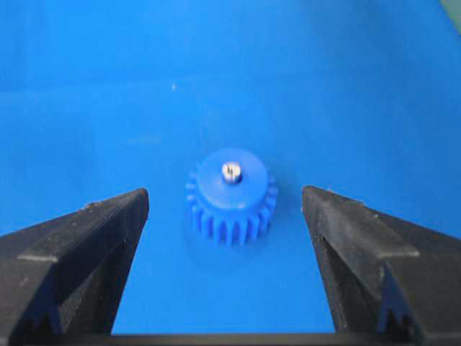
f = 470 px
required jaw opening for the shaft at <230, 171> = 13 mm
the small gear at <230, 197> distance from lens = 305 mm
